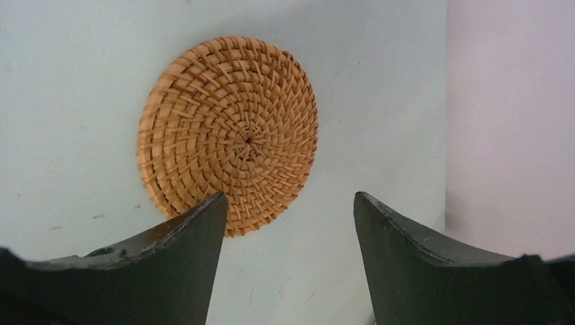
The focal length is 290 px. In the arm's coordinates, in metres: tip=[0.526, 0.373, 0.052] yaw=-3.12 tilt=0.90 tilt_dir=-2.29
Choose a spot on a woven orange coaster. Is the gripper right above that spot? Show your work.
Woven orange coaster: pixel (227, 135)
Where the gripper would land: (259, 184)
Error right in the image ≈ -0.019 m
Error up in the image ≈ 0.030 m
Image right, in the arm's axes = (cos(yaw), sin(yaw)) = (cos(-3.12), sin(-3.12)) = (-1.000, -0.022)
Image up, in the arm's axes = (-sin(yaw), cos(yaw)) = (0.022, -1.000)
Move = error right × image right + error up × image up = -0.019 × (-1.000, -0.022) + 0.030 × (0.022, -1.000) = (0.020, -0.030) m
New position = tip + move = (0.526, 0.373) + (0.020, -0.030) = (0.546, 0.343) m
Length of the move = √(0.020² + (-0.030)²) = 0.036 m
Lined up (within 0.02 m)? 0.036 ≥ 0.02, so no
